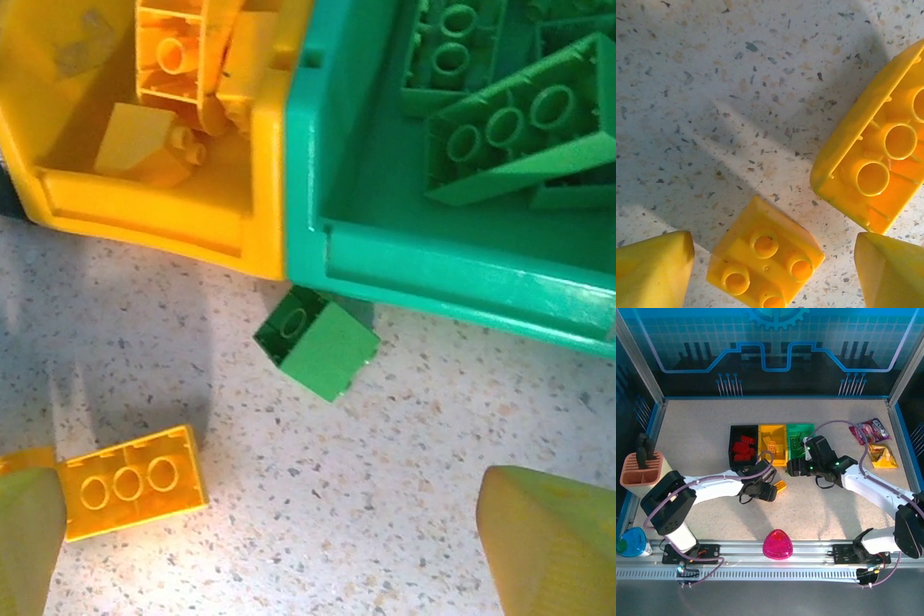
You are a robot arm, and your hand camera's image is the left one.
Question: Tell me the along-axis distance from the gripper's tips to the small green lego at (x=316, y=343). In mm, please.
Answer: 93 millimetres

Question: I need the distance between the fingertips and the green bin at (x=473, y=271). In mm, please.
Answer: 105 millimetres

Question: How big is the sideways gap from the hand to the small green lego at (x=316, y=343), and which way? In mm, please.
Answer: right by 18 millimetres

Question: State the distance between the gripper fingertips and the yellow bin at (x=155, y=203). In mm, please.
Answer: 134 millimetres

